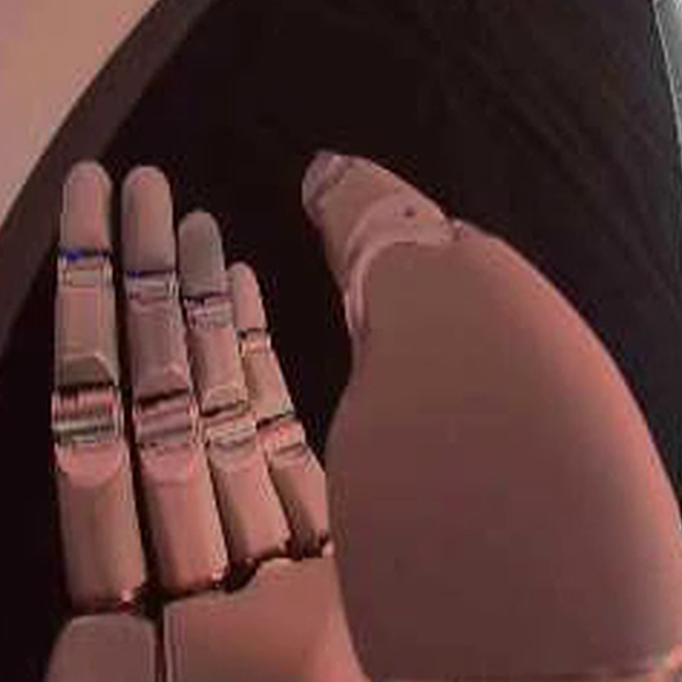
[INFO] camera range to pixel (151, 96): 24.7 cm
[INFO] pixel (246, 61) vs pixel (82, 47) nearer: pixel (82, 47)
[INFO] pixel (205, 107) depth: 26.2 cm
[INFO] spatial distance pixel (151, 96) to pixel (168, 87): 1.4 cm
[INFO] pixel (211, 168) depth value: 26.1 cm
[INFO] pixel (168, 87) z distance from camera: 25.3 cm
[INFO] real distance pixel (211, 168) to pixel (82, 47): 11.6 cm
